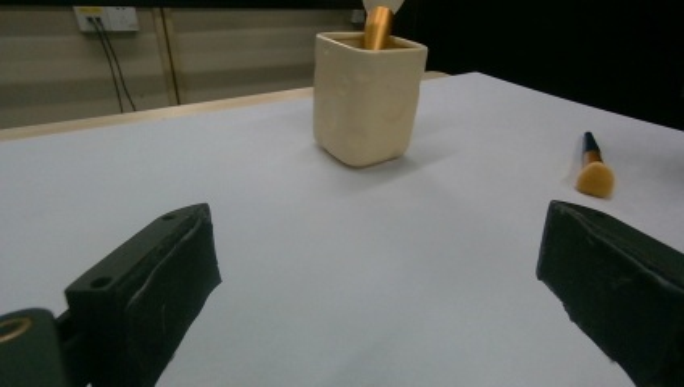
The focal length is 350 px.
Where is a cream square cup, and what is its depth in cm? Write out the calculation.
Location: (367, 81)
Edge pixels: (355, 165), (371, 49)
Apparent span = sqrt((371 - 355)**2 + (165 - 49)**2) = 117 px
True span ~ 10.1 cm
Distance = focal length * true span / apparent span = 350 * 10.1 / 117 = 30.2 cm
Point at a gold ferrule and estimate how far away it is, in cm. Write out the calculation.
Location: (378, 20)
Edge pixels: (365, 26), (390, 30)
Apparent span = sqrt((390 - 365)**2 + (30 - 26)**2) = 25 px
True span ~ 2.4 cm
Distance = focal length * true span / apparent span = 350 * 2.4 / 25 = 33.6 cm
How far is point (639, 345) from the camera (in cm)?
6.5
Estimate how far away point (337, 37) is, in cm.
33.2
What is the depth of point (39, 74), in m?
1.109
